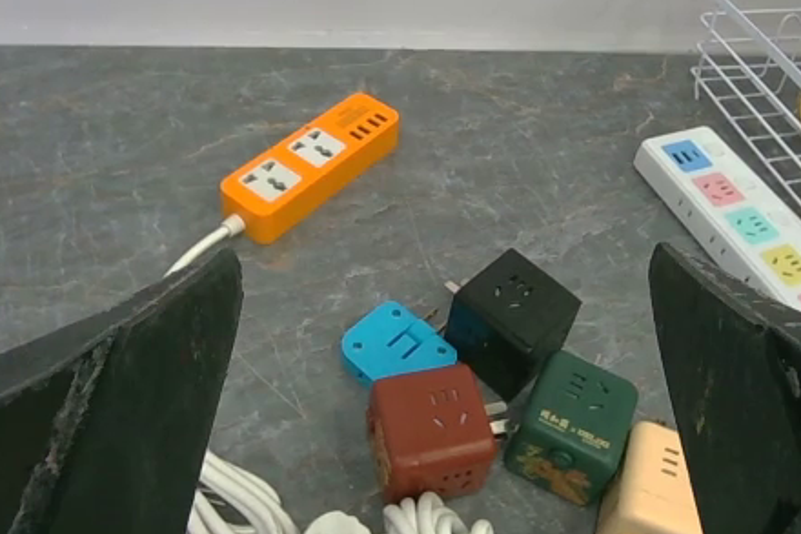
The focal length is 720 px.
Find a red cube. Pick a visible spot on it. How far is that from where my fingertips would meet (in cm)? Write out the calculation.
Where the fingertips would meet: pixel (444, 267), depth ≈ 14.9 cm
Red cube: pixel (430, 429), depth ≈ 37.3 cm
Ahead = object depth − fingertip depth = 37.3 − 14.9 = 22.4 cm
Right of the fingertips ≈ -1.0 cm
Down from the fingertips ≈ 11.3 cm
Distance = √(ahead² + right² + down²) = √(22.4² + (-1.0)² + 11.3²) = 25.1 cm
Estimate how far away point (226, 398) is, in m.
0.428
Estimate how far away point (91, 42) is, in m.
0.674
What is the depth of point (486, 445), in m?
0.373
